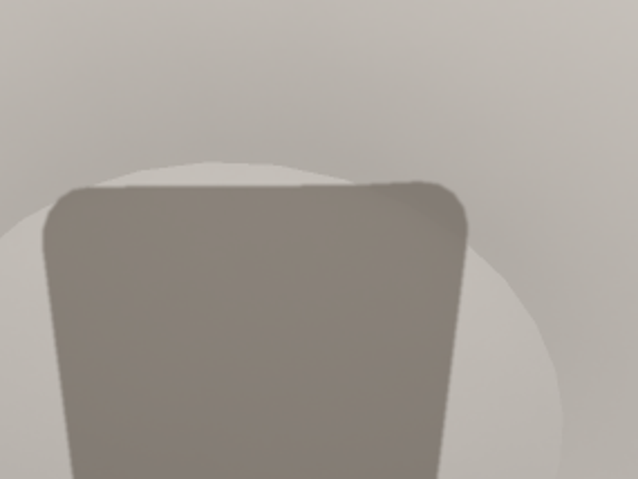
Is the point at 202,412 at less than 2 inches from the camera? nope
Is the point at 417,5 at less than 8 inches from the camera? yep
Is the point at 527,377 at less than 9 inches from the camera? yep
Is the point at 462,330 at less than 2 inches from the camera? nope
